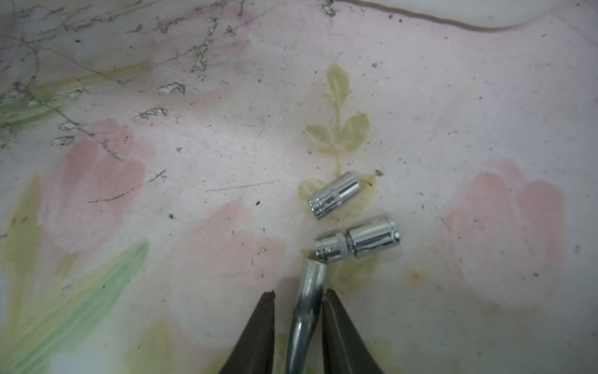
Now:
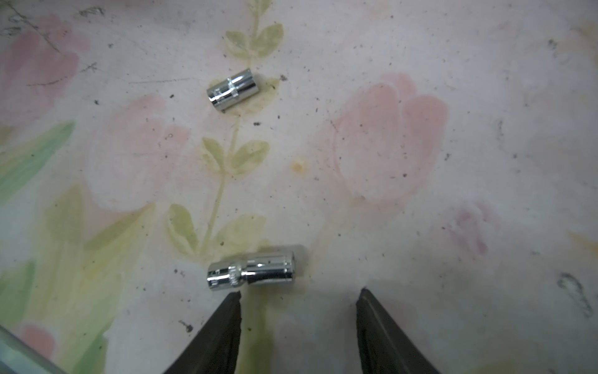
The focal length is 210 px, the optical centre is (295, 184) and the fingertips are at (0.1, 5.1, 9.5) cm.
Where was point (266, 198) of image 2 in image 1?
[387, 316]
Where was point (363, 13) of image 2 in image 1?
[450, 96]
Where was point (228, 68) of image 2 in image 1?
[316, 166]
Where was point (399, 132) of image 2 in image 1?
[518, 225]
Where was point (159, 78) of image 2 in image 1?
[240, 183]
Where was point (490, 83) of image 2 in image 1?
out of view
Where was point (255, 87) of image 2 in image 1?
[357, 190]
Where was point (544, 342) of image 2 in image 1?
out of view
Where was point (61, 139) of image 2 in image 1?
[136, 264]
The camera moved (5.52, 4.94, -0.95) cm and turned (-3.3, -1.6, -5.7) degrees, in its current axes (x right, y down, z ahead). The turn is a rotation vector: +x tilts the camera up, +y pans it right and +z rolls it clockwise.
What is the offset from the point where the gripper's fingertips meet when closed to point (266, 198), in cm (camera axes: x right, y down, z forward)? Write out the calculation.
In image 1: (387, 316)
Lens distortion: small
Corrected for the turn = (387, 316) rotated by (3.3, 1.6, 5.7) degrees = (378, 310)
Disparity in x = 378 - 266 = 112 px
Pixels from centre = 378 - 295 = 83 px
Depth = (focal length * move right - pixels from centre * move ahead) / disparity = (210 * 5.52 - 83 * (-0.95)) / 112 = (1159.2 - (-78.85)) / 112 = 1238.05 / 112 = 11.1 cm
Right of the camera = (x - centre x) * depth / focal length = (266 - 295) * 11.1 / 210 = -1.5 cm
Down from the camera = (y - centre y) * depth / focal length = (198 - 184) * 11.1 / 210 = 0.7 cm
From the fingertips = (right, down, depth) - fingertips = (-1.5, 0.7, 11.1) - (0.1, 5.1, 9.5) = (-1.6, -4.4, 1.6) cm
Is that point where the fingertips would close? no
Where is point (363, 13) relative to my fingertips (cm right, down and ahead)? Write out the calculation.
In image 1: (450, 96)
Lens distortion: small
Corrected for the turn = (450, 96) rotated by (3.3, 1.6, 5.7) degrees = (472, 96)
Disparity in x = 472 - 363 = 109 px
Pixels from centre = 472 - 295 = 177 px
Depth = (focal length * move right - pixels from centre * move ahead) / disparity = (210 * 5.52 - 177 * (-0.95)) / 109 = (1159.2 - (-168.15)) / 109 = 1327.35 / 109 = 12.2 cm
Right of the camera ≈ 4.0 cm
Down from the camera ≈ -9.3 cm
From the fingertips = (right, down, depth) - fingertips = (4.0, -9.3, 12.2) - (0.1, 5.1, 9.5) = (3.9, -14.4, 2.7) cm
Is that point where the fingertips would close? no
